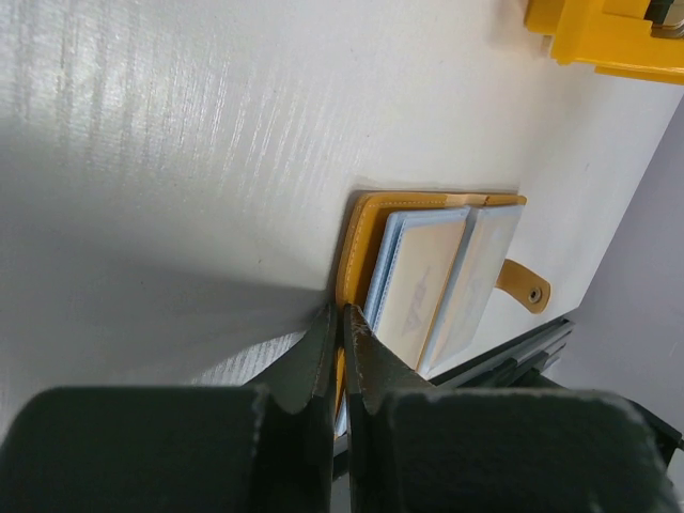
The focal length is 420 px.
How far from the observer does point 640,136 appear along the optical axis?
0.49 m

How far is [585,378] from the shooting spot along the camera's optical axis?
2.397 feet

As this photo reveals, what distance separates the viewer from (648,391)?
67.1 centimetres

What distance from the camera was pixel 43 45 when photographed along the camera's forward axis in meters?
0.07

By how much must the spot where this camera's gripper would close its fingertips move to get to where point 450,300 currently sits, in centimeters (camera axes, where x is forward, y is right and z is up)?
(6.3, 5.7, 0.0)

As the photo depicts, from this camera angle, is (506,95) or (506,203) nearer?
(506,95)

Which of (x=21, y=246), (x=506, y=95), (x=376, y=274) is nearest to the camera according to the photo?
(x=21, y=246)

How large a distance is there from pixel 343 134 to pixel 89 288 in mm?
78

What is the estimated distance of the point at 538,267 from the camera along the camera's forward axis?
36.8 cm

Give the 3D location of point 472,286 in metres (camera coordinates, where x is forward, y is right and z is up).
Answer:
(0.233, 0.073, -0.011)

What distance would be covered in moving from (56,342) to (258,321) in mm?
54

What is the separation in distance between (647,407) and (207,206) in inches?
32.46

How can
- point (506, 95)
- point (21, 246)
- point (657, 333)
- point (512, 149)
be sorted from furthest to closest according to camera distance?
point (657, 333)
point (512, 149)
point (506, 95)
point (21, 246)

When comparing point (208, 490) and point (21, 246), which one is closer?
point (208, 490)

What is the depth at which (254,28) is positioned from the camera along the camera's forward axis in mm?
88

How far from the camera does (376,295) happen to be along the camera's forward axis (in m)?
0.15

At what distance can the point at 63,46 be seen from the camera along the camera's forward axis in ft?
0.22

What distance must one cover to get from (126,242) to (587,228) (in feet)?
1.67

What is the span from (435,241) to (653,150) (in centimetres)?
65.1

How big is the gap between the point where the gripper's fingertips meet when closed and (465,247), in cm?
8.2

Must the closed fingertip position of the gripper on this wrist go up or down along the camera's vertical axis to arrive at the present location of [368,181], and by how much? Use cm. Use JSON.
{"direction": "up", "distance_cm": 4.6}

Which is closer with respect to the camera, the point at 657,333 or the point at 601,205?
the point at 601,205

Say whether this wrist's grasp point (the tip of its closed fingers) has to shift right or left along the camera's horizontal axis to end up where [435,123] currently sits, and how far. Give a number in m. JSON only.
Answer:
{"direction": "right", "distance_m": 0.036}

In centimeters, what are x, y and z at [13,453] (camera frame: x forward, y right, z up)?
(2.8, -2.3, -1.3)

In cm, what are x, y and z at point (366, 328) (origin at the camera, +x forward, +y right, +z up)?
(11.4, 0.6, -1.7)

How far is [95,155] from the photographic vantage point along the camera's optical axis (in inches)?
3.01

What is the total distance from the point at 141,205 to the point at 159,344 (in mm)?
37
